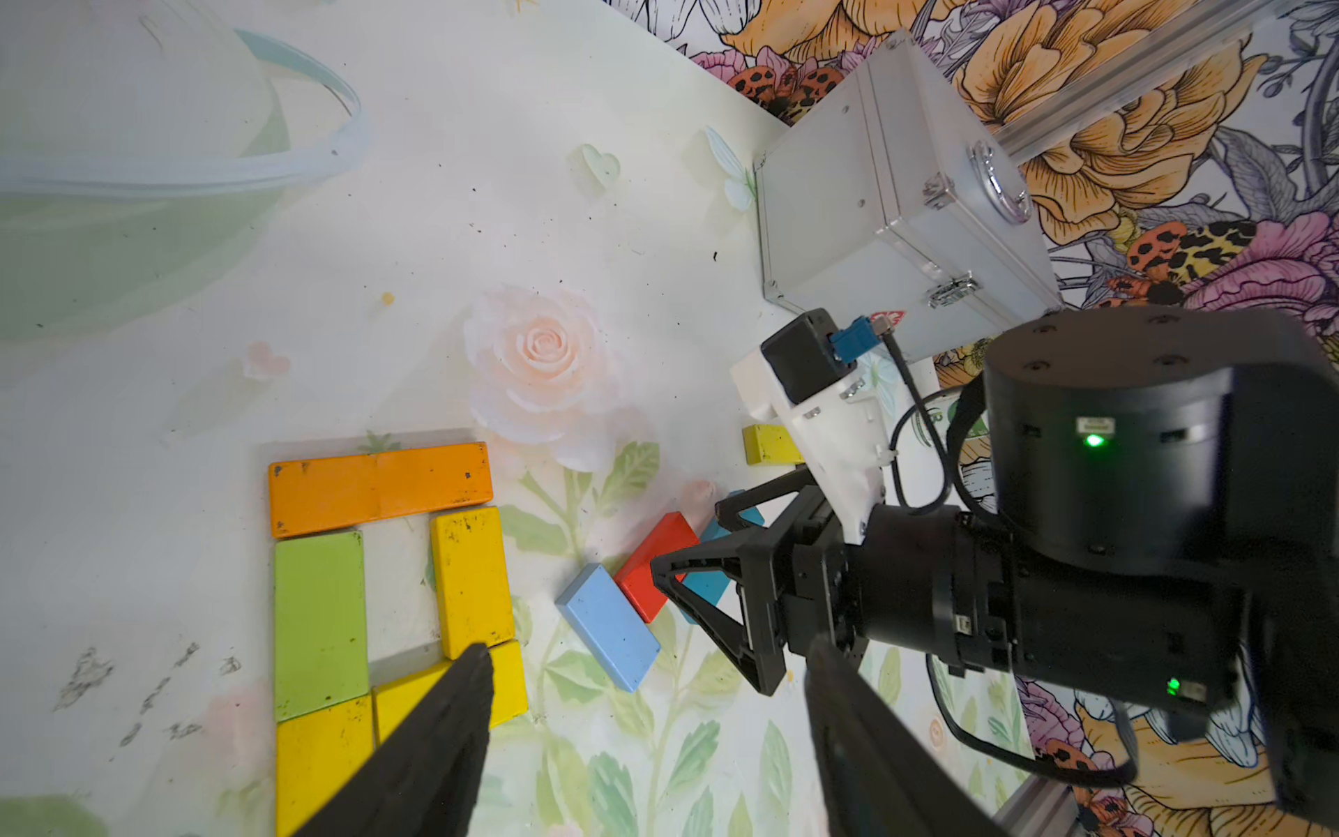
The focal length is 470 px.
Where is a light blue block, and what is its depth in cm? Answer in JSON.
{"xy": [597, 612], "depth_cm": 24.8}
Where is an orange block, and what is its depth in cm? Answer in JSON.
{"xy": [337, 492], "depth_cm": 19.9}
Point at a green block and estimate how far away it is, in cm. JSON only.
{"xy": [318, 565], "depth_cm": 18.9}
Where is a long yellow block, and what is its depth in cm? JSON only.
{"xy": [397, 695], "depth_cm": 19.2}
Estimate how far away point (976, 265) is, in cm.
39.7
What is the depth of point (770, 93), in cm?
54.0
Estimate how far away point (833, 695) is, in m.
0.086
